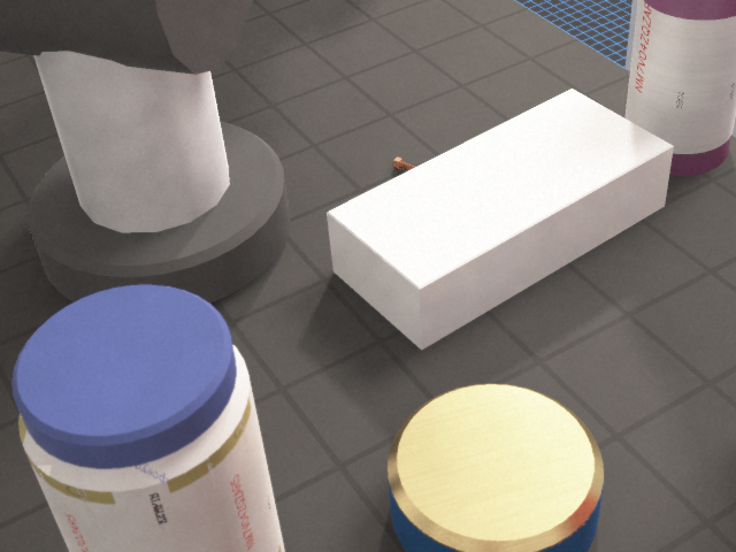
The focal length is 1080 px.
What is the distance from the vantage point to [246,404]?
0.346 m

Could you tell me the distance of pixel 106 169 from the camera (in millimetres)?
520

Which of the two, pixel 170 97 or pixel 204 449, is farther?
pixel 170 97

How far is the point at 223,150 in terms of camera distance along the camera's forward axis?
1.837 feet

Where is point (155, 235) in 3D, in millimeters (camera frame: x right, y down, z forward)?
(-107, -21, 544)

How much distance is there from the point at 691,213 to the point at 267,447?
0.870ft

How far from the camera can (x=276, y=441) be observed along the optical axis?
0.485 metres

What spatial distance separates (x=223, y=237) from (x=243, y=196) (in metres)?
0.034

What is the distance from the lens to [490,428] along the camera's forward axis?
0.437 meters

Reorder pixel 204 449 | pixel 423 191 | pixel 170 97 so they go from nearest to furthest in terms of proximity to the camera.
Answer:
1. pixel 204 449
2. pixel 170 97
3. pixel 423 191

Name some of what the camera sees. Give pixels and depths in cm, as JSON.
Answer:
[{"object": "can", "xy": [495, 474], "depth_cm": 42.0}, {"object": "box", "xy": [497, 214], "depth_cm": 52.8}, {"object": "jar", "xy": [145, 427], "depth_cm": 31.5}]

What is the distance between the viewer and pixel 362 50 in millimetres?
732

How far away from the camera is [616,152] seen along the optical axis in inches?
22.00

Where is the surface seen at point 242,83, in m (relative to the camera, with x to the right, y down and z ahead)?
(-0.083, -0.127, 0.711)

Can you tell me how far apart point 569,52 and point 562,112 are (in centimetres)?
13.9

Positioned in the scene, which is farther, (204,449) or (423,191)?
(423,191)

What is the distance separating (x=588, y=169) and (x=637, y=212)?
4.4cm

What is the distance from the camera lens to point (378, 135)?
2.154 ft
